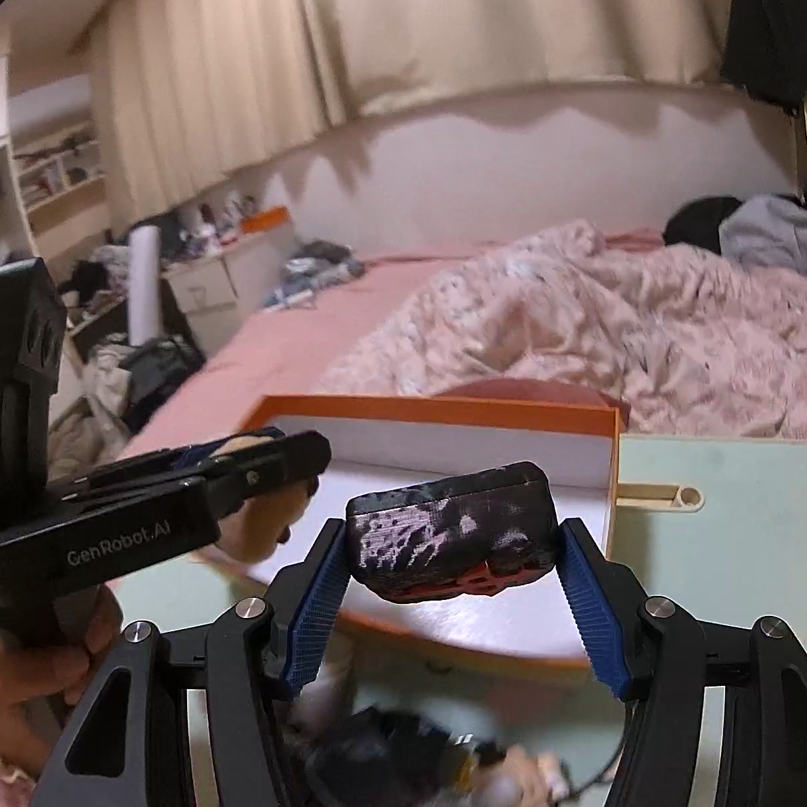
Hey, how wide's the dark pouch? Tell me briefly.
The dark pouch measures 3.2 cm across.
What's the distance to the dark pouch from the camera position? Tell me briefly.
In this image, the depth of the dark pouch is roughly 10.2 cm.
